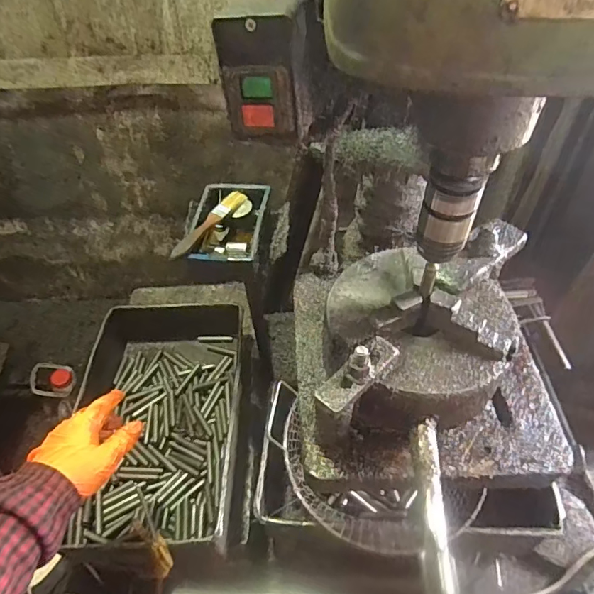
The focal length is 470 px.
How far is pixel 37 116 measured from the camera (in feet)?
4.375

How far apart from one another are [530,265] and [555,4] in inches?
53.07

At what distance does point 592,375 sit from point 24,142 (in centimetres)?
185.4

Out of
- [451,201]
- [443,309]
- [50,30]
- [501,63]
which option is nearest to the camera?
[501,63]

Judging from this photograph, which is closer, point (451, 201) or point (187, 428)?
point (451, 201)

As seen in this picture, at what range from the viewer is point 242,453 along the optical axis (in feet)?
2.915

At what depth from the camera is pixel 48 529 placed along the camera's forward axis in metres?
0.436

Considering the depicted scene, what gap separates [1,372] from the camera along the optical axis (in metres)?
1.295

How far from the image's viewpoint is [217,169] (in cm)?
141.1

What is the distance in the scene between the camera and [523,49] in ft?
0.694

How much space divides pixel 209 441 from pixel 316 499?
218 mm

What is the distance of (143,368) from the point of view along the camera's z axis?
98.4 centimetres

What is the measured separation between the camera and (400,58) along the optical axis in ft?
0.747

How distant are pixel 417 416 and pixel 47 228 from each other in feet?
5.181

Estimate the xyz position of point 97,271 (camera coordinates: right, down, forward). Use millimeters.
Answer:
(-769, -99, 1787)

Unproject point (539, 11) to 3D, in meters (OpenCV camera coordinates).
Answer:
(0.101, -0.119, 0.200)

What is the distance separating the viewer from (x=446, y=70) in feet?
0.736

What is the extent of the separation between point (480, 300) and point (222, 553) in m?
0.535

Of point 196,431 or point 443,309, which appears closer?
point 443,309

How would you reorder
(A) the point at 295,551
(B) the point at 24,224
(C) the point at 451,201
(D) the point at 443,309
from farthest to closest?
(B) the point at 24,224 → (A) the point at 295,551 → (D) the point at 443,309 → (C) the point at 451,201

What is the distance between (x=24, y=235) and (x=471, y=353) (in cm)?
168.3

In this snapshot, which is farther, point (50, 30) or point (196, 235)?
point (50, 30)

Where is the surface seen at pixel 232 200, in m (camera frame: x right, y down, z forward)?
(-0.095, -0.141, 0.683)
